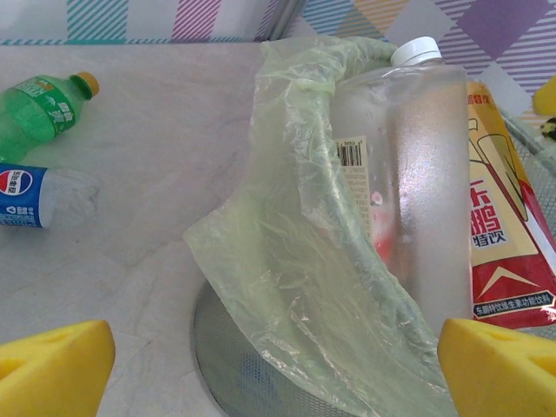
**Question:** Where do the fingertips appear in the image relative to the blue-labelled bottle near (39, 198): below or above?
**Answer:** Below

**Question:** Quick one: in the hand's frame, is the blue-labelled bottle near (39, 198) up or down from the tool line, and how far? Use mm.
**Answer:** Down by 50 mm

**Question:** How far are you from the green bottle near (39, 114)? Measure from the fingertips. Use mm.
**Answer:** 373 mm

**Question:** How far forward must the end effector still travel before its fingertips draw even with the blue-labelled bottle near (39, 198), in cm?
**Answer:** 20.6 cm

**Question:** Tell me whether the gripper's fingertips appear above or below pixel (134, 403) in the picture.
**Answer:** Above

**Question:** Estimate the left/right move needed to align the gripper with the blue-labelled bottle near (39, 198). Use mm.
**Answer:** Left by 207 mm

